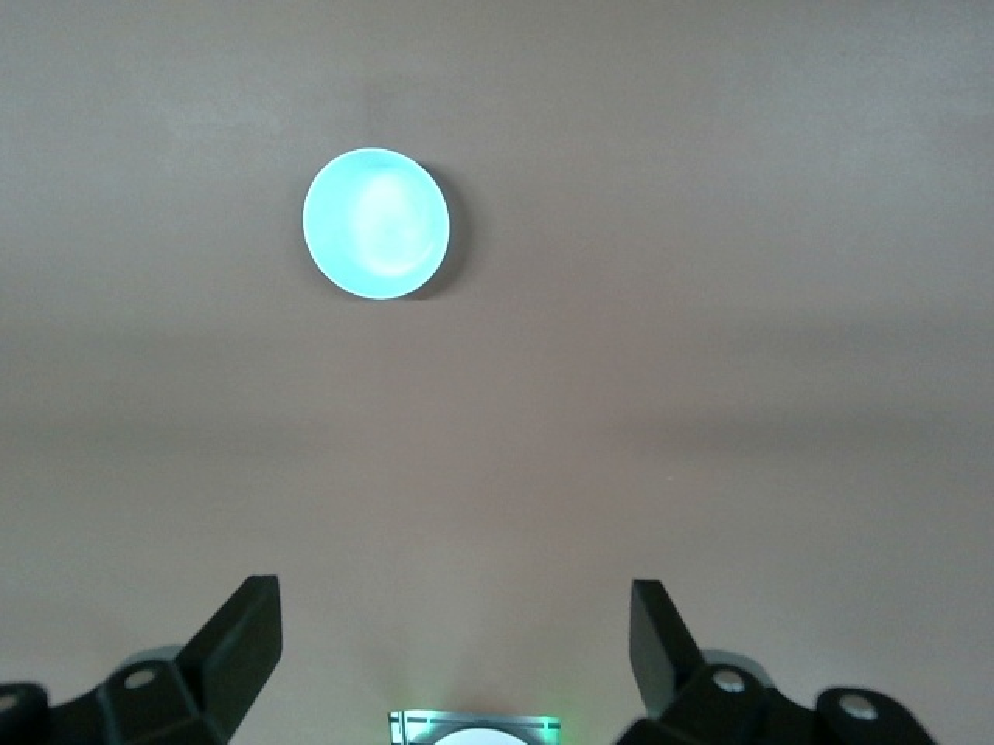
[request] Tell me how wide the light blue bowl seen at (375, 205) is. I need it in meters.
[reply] 0.120 meters
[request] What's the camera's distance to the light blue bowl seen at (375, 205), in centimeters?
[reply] 52.0 centimeters
